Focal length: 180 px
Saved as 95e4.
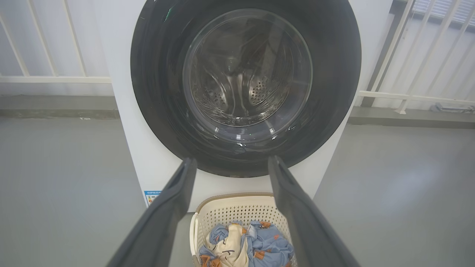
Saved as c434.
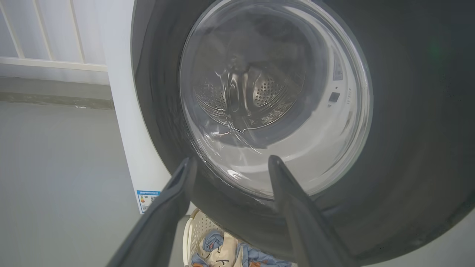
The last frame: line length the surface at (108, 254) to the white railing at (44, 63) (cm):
113
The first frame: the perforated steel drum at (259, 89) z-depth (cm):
48
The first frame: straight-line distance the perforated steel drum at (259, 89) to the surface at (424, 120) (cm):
150
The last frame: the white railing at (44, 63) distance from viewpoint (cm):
97
